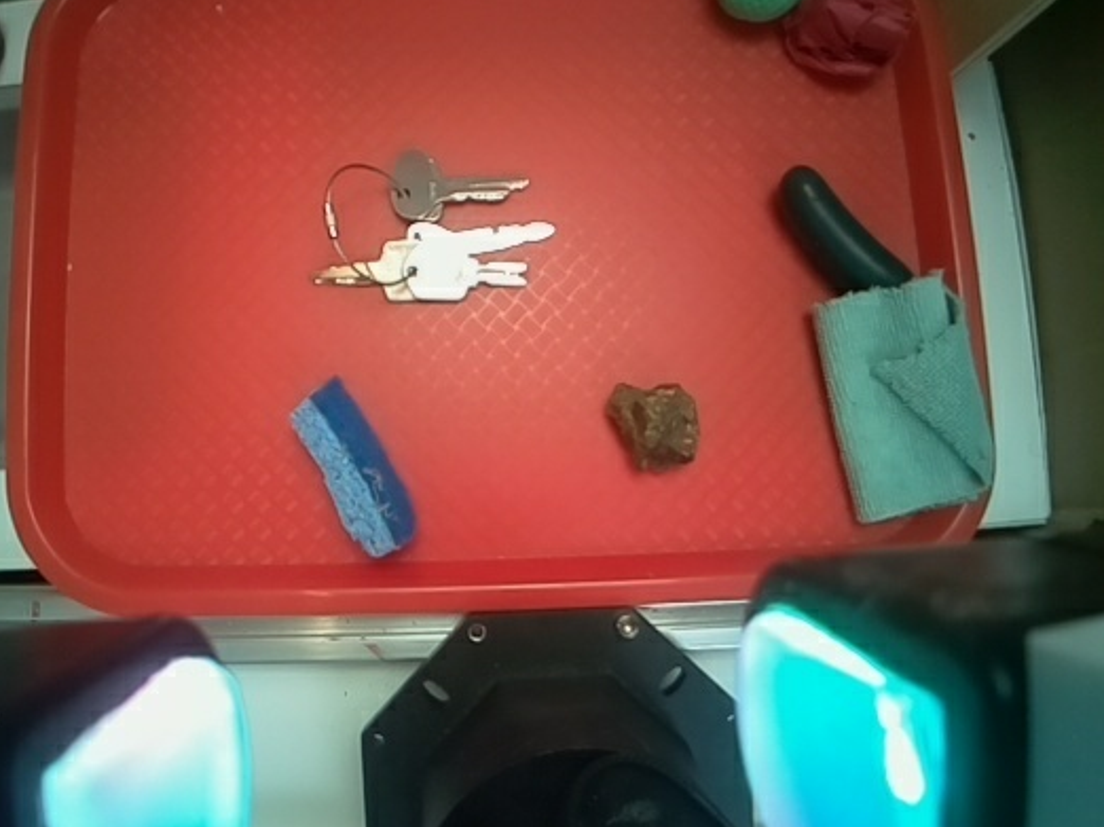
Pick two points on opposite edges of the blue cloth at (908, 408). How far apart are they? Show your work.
Real span ~ 9.6 cm
Edges: (882, 288), (930, 507)
Span in pixels = sqrt((930 - 882)**2 + (507 - 288)**2) = 224 px
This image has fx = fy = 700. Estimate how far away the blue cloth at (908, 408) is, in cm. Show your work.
Depth = focal length * real span / span in pixels = 700 * 9.6 / 224 = 30.0 cm
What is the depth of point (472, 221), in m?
0.309
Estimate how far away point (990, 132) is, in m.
0.321
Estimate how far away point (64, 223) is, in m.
0.307
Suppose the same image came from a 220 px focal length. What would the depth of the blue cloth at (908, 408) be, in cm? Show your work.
Depth = focal length * real span / span in pixels = 220 * 9.6 / 224 = 9.4 cm
